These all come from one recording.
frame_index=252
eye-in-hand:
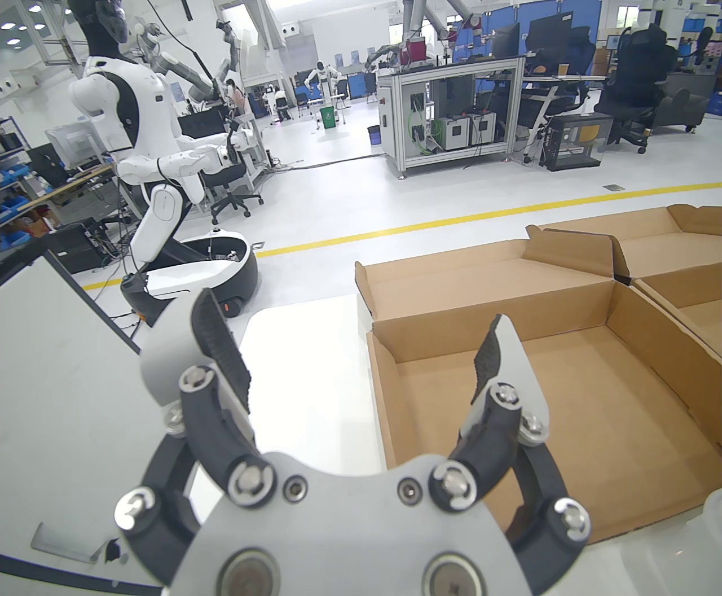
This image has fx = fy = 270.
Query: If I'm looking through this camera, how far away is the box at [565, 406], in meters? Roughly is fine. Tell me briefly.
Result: I'd estimate 0.3 m.
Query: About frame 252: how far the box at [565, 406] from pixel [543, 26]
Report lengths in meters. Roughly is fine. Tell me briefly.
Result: About 3.3 m.
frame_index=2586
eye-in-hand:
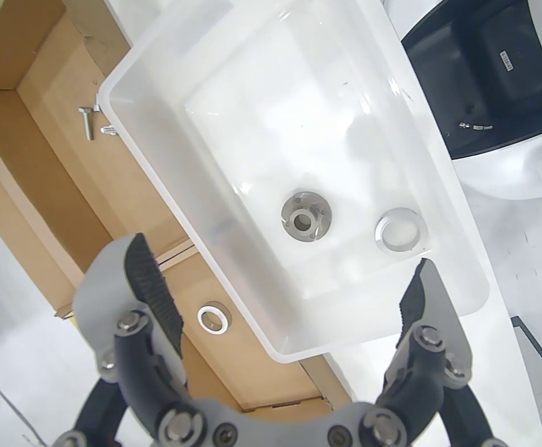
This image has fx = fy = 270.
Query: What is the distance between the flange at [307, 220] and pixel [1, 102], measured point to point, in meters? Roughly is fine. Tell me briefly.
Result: That's roughly 0.4 m.
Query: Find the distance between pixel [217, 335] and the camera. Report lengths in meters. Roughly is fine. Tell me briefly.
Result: Roughly 0.4 m.
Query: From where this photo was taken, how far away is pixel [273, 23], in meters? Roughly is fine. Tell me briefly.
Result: I'd estimate 0.3 m.
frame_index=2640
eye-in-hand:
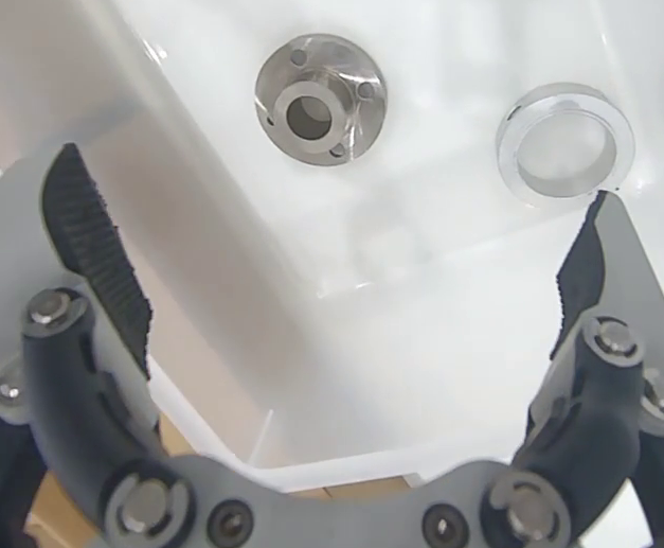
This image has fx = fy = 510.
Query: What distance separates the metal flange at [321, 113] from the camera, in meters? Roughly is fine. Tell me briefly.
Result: 0.2 m from the camera.
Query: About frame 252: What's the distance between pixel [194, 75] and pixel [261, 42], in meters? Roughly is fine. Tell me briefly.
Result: It comes to 3.4 m.
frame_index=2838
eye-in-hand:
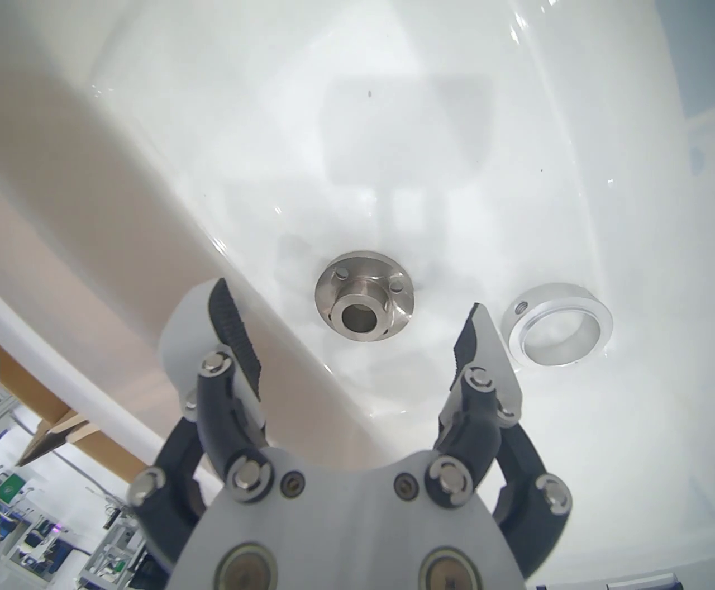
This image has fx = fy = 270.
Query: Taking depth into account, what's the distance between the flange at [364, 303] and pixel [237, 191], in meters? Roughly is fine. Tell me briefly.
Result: Approximately 0.1 m.
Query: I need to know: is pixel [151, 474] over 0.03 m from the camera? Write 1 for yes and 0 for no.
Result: 1
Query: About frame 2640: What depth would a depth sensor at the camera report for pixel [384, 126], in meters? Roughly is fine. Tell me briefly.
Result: It's 0.2 m away.
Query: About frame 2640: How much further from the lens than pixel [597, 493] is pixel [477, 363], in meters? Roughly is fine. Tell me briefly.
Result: Roughly 0.2 m farther from the camera.
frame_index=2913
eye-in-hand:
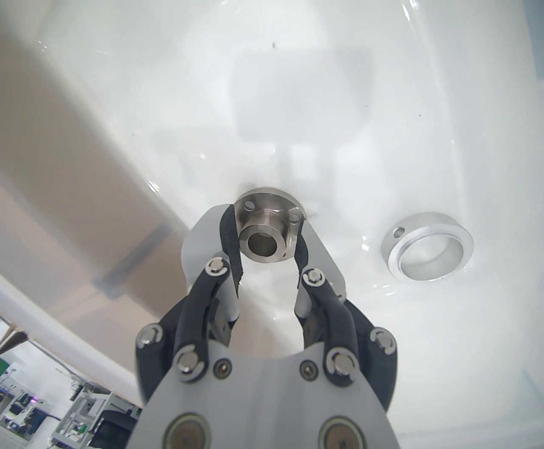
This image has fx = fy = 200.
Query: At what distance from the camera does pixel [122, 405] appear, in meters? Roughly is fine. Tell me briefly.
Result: 2.5 m from the camera.
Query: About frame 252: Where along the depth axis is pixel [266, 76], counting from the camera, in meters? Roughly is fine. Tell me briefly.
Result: It's about 5.0 m away.
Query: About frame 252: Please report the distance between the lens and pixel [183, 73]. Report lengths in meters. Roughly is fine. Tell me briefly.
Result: 2.4 m or so.
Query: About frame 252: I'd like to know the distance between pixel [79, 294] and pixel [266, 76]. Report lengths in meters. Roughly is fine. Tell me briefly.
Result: approx 6.4 m
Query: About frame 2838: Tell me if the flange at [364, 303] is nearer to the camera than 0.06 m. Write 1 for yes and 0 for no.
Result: 0
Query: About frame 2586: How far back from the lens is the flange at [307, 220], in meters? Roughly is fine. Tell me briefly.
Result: It's about 0.3 m away.
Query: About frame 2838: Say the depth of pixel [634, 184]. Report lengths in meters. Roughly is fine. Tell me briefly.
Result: Maybe 0.1 m.
